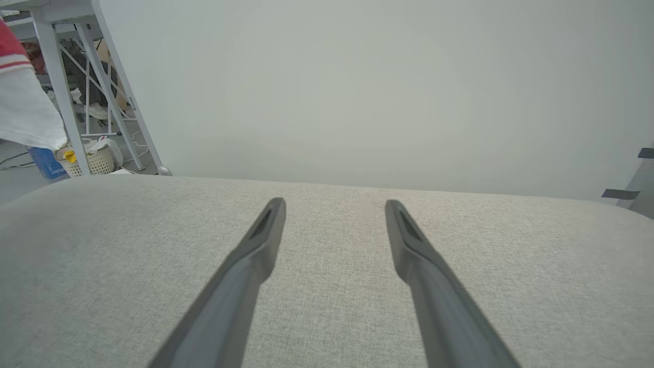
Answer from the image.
the spot at pixel (563, 190) distance to camera: 472 mm.
camera distance the pale wall at (357, 76) minus the spot at pixel (559, 271): 247 mm.
the spot at pixel (471, 242) depth estimate: 259 mm.
depth at the spot at pixel (382, 106): 484 mm.
the spot at pixel (77, 333)/the spot at pixel (346, 36) closer to camera: The spot at pixel (77, 333).
depth to the spot at pixel (487, 21): 377 mm.
